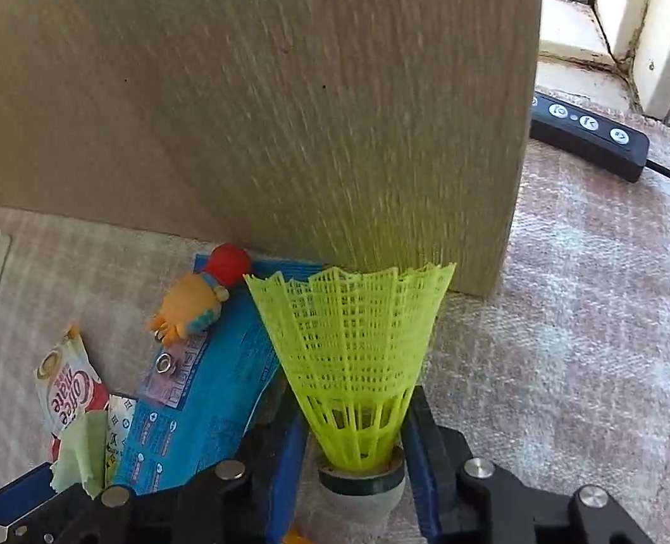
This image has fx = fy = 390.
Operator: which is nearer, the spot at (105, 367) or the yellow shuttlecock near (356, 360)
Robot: The yellow shuttlecock near (356, 360)
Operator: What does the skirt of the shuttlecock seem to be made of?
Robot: Plastic mesh
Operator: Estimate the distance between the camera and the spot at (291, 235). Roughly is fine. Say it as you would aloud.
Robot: Fourteen centimetres
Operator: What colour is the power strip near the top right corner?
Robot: The power strip is black.
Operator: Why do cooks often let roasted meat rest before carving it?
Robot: Resting helps the meat keep more of its juices when it is cut.
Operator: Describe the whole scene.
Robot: A gripper is around a shuttlecock above a surface covered in checked fabric. Some packets and a small toy-like figure lie to the left, and a large upright panel stands behind them. A power strip lies near the top right corner.
